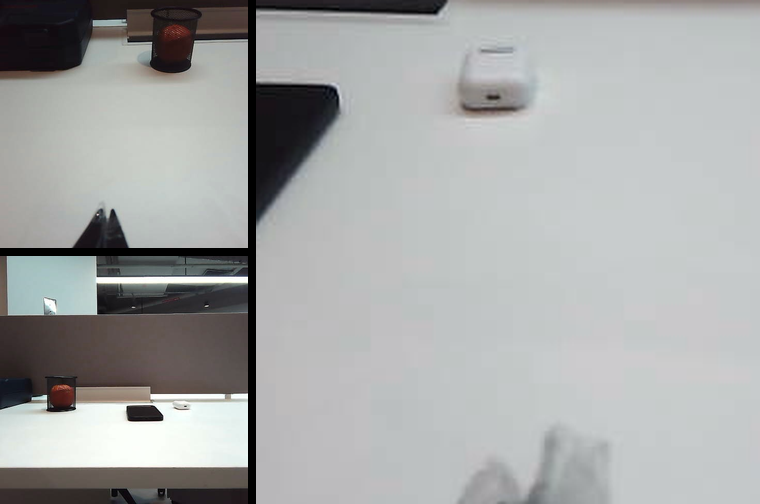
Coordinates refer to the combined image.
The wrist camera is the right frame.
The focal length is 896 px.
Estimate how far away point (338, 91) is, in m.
0.546
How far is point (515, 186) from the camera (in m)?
0.443
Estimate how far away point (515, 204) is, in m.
0.431
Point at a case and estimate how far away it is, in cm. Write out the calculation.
Location: (496, 78)
Endpoints: (458, 78), (533, 78)
Size in the image = 533 - 458 = 75 px
Real size ≈ 4.3 cm
Distance = focal length * real size / size in the image = 896 * 4.3 / 75 = 51.4 cm
